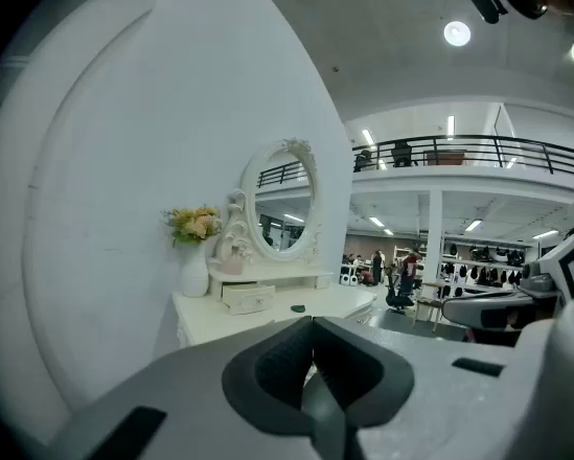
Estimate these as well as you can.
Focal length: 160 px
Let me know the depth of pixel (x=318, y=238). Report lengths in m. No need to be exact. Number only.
1.03
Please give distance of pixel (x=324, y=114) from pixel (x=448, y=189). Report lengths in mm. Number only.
2545
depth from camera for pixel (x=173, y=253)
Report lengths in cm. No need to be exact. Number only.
50
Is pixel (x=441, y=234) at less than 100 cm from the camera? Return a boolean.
false
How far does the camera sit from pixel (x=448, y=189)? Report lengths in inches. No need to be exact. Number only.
73
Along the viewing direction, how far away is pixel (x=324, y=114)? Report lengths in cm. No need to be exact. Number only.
110
